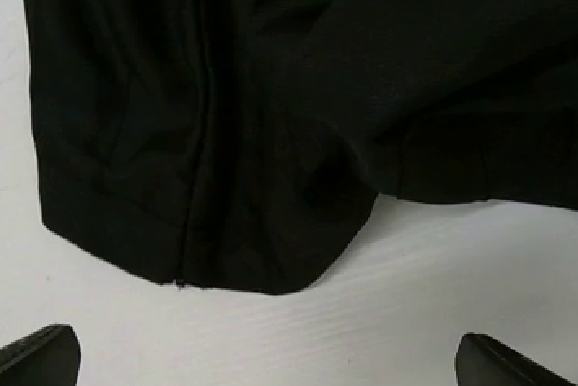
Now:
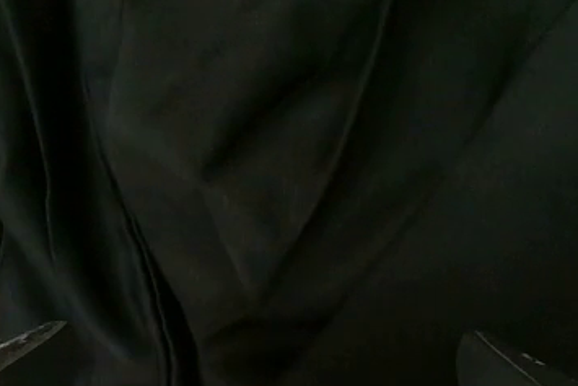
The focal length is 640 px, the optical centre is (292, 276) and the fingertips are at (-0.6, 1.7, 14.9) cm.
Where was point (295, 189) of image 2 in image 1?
out of view
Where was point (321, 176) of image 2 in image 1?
out of view
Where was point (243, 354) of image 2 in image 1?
[286, 13]
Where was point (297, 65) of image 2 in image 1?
out of view
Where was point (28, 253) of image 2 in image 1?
out of view
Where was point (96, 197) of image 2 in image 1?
out of view
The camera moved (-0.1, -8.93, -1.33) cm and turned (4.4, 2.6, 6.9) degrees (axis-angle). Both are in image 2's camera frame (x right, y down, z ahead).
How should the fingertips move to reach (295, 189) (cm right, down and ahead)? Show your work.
In image 1: out of view, so can't triangulate
Depth ≈ 16.7 cm
Right of the camera = (x - centre x) × depth / focal length = (295 - 292) × 16.7 / 640 = 0.1 cm
Down from the camera = (y - centre y) × depth / focal length = (189 - 276) × 16.7 / 640 = -2.3 cm
Offset = (right, down, depth) - fingertips = (0.1, -2.3, 16.7) - (-0.6, 1.7, 14.9) = (0.7, -4.0, 1.8) cm
Between the fingers? no
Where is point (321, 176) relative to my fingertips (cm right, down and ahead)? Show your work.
In image 1: out of view, so can't triangulate
Depth ≈ 16.7 cm
Right of the camera = (x - centre x) × depth / focal length = (321 - 292) × 16.7 / 640 = 0.8 cm
Down from the camera = (y - centre y) × depth / focal length = (176 - 276) × 16.7 / 640 = -2.6 cm
Offset = (right, down, depth) - fingertips = (0.8, -2.6, 16.7) - (-0.6, 1.7, 14.9) = (1.4, -4.3, 1.8) cm
Between the fingers? no
